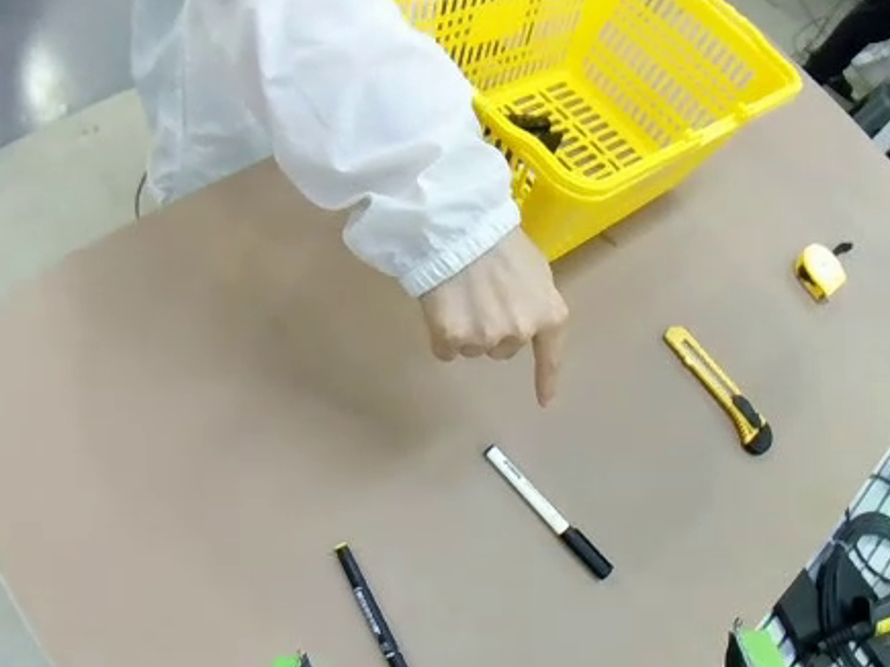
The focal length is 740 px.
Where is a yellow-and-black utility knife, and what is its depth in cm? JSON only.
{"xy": [719, 385], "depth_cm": 66.0}
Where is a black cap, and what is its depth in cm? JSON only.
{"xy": [586, 553], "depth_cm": 56.4}
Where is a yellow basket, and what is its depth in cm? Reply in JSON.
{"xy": [604, 66], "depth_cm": 73.2}
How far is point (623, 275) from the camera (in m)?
0.686
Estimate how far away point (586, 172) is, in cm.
71.5
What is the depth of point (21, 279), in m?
1.409
